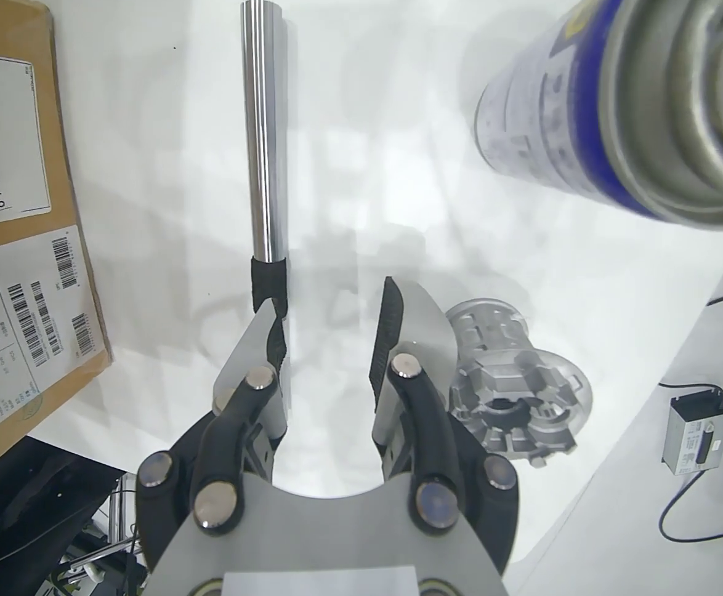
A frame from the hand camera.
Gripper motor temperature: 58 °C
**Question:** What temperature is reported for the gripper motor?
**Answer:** 58 °C

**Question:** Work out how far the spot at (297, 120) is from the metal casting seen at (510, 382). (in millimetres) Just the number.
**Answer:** 136

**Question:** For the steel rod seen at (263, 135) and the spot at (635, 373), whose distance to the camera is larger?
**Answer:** spot at (635, 373)

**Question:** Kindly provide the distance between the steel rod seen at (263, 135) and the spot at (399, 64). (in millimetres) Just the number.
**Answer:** 63

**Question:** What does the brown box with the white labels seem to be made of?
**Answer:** It seems to be made of cardboard.

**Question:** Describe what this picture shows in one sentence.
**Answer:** An open two-jaw gripper reaches over a white surface that holds a shiny metal rod, a can, a silvery-grey part and a cardboard box.

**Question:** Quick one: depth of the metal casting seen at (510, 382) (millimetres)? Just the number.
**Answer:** 108

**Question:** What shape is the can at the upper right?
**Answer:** A cylinder

